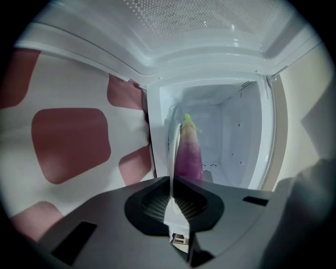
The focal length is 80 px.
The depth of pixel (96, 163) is seven centimetres.
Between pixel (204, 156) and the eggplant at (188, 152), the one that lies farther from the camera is pixel (204, 156).
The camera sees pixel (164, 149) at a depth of fifteen centimetres.
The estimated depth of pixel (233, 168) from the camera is twenty-one centimetres.
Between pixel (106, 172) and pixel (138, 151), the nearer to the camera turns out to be pixel (106, 172).
